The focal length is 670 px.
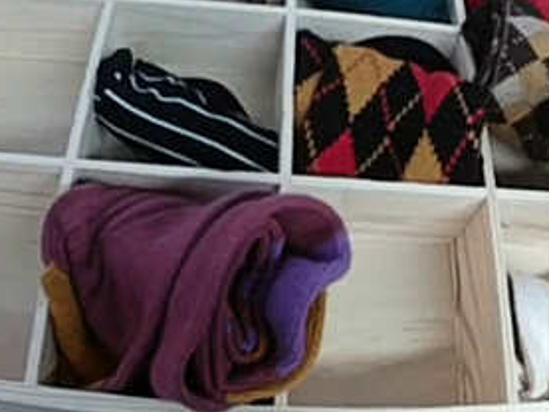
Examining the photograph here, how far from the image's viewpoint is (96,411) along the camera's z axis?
0.679 feet

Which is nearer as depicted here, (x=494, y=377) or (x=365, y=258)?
(x=494, y=377)

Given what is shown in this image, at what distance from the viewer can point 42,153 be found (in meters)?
0.29

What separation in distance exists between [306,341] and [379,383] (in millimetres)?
75

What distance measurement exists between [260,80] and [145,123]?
6.7 centimetres

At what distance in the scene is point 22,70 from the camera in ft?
1.02

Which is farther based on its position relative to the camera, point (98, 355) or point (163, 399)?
point (98, 355)

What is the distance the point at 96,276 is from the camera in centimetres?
22.7

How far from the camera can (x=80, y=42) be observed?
305 mm

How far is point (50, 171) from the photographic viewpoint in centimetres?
25.1

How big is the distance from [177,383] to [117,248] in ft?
0.17

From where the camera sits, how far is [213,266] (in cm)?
19.5

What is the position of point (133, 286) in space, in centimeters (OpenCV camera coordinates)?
(-4.5, 2.6, 21.2)

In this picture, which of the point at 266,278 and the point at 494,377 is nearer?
the point at 266,278

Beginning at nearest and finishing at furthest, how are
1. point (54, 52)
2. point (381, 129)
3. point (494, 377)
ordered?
1. point (494, 377)
2. point (381, 129)
3. point (54, 52)

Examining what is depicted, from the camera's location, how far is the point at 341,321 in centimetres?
27.6

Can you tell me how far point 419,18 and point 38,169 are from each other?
18.9cm

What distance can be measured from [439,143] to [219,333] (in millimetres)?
126

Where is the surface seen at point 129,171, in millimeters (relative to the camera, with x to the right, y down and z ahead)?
(-54, -12, 246)

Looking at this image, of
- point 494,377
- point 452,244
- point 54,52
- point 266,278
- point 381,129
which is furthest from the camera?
point 54,52

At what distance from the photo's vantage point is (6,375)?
0.831 ft

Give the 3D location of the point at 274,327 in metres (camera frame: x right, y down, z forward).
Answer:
(0.000, 0.036, 0.197)

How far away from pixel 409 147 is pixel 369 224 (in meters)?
0.04
